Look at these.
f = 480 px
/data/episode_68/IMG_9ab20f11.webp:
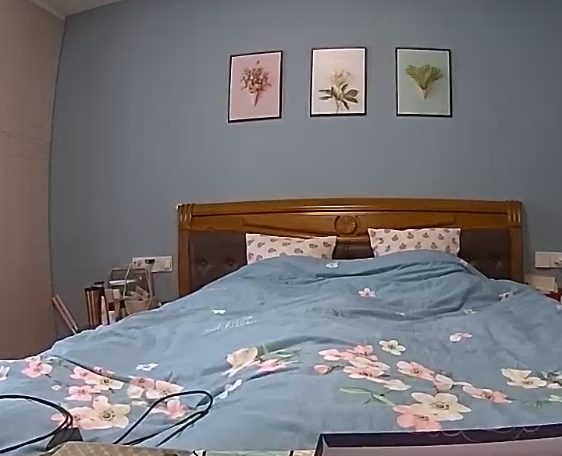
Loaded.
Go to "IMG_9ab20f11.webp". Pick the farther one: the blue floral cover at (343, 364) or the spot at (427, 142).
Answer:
spot at (427, 142)
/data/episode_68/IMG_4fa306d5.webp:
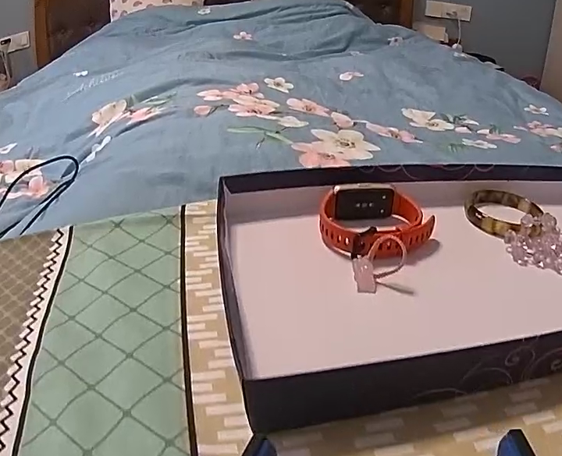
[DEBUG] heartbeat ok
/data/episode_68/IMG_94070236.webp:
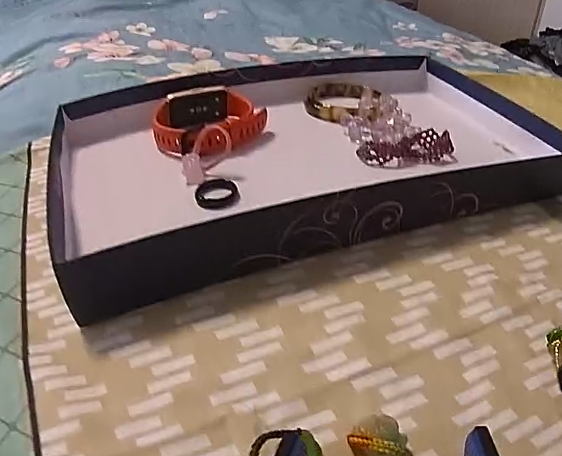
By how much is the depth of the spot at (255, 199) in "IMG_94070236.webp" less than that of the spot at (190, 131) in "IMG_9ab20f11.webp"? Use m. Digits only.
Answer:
2.42
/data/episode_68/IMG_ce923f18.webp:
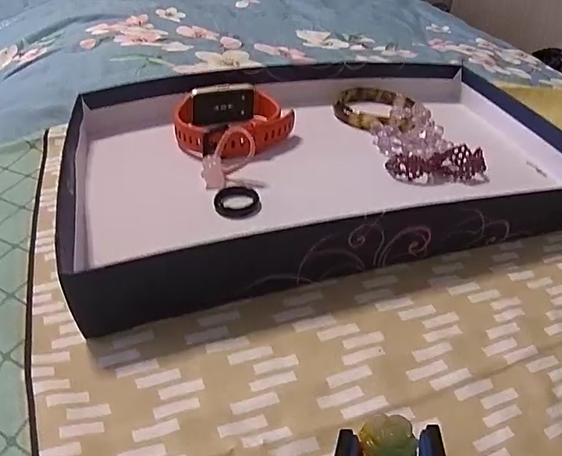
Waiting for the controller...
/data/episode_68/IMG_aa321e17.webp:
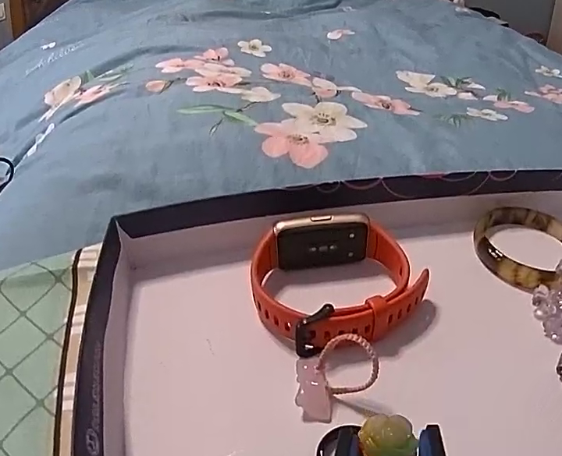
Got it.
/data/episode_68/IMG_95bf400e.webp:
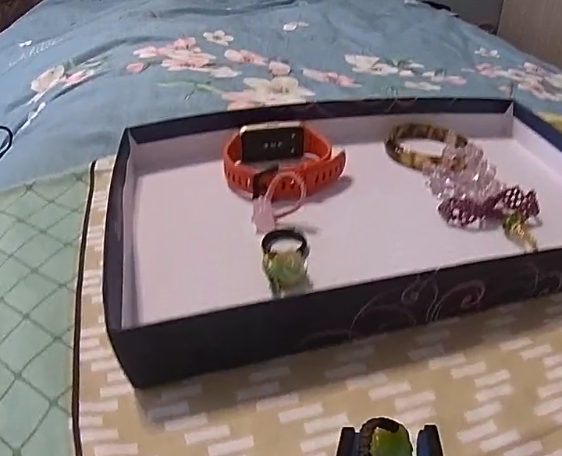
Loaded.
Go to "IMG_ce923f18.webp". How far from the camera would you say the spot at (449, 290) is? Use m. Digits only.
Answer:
0.20
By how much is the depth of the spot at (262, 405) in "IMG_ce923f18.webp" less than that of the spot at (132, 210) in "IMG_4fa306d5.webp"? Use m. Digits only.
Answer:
0.34
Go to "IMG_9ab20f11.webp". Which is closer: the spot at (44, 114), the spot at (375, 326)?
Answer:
spot at (375, 326)
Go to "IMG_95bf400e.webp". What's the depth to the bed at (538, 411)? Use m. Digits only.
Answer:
0.15
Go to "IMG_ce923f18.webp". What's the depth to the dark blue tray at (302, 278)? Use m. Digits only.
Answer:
0.19
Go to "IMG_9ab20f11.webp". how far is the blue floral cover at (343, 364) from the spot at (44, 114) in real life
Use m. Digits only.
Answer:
2.71
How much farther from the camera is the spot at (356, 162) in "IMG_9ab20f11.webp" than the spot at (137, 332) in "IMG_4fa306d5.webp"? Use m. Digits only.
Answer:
2.26
